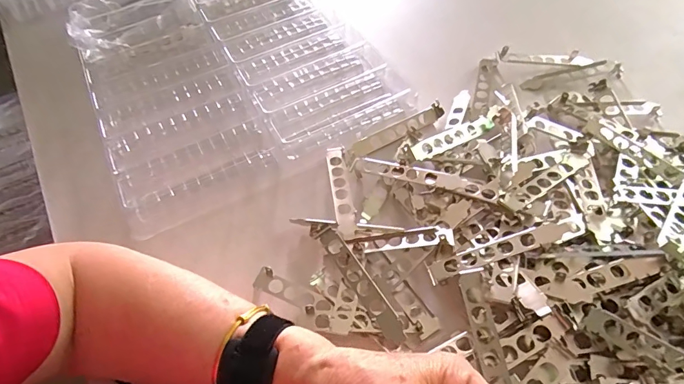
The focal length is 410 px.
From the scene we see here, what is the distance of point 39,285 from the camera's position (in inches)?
10.91

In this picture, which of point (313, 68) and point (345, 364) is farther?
point (313, 68)

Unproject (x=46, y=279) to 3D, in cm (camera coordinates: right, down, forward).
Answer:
(-20.5, 6.1, 28.4)

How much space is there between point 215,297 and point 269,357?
0.204 ft

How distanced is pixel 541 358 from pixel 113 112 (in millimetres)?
525

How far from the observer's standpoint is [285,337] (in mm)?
269

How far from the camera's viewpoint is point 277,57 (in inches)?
21.57

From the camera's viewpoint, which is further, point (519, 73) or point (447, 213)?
point (519, 73)

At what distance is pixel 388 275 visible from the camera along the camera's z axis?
368 mm

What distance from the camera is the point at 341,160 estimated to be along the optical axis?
1.432ft

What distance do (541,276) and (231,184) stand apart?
0.313 m

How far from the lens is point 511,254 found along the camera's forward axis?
337 millimetres

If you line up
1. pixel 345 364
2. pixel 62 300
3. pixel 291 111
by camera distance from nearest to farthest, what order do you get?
pixel 345 364 → pixel 62 300 → pixel 291 111

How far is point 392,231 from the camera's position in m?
0.379

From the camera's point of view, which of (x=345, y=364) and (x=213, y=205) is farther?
(x=213, y=205)

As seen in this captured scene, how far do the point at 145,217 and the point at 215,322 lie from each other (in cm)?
19.4

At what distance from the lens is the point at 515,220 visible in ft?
1.217

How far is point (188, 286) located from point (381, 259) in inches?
6.68

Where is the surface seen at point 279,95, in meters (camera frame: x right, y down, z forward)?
(-0.080, -0.123, 0.519)

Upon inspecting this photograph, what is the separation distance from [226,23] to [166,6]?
3.64 inches

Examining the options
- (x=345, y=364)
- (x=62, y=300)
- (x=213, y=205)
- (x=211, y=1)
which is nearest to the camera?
(x=345, y=364)

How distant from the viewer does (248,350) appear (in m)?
0.264

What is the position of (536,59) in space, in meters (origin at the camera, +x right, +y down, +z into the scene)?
(0.247, -0.169, 0.520)
